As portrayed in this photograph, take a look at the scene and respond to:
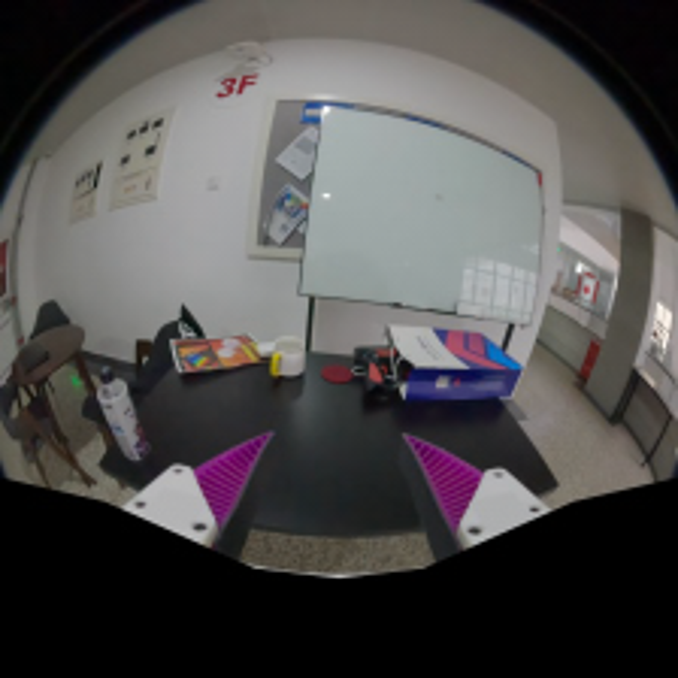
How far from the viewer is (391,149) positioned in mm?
905

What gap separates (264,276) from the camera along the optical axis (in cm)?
148.6

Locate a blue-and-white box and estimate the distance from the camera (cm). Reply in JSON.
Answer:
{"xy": [455, 364], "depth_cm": 66.6}

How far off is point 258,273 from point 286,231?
11.73 inches

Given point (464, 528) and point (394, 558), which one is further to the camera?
point (394, 558)

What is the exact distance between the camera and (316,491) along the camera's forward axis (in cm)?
39.2

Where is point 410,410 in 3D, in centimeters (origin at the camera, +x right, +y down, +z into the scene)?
(17.8, 18.1, 63.6)

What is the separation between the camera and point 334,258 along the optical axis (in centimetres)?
103.7

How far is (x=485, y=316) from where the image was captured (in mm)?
1129

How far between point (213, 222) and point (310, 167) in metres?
0.648

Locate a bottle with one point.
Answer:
(119,416)

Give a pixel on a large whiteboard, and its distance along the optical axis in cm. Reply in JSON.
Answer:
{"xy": [419, 207], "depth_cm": 98.3}

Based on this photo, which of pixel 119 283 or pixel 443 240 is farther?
pixel 119 283

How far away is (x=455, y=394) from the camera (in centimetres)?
69.7

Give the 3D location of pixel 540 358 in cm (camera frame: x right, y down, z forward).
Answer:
(331.0, 33.8, 341.3)

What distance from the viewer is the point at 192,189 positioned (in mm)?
1234

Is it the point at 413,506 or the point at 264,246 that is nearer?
the point at 413,506

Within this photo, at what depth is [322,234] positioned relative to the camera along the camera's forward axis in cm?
100.8

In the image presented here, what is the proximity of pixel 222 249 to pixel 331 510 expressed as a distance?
148.8 centimetres

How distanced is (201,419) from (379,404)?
42.8cm

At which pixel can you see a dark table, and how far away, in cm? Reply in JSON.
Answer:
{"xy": [349, 425], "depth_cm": 56.3}
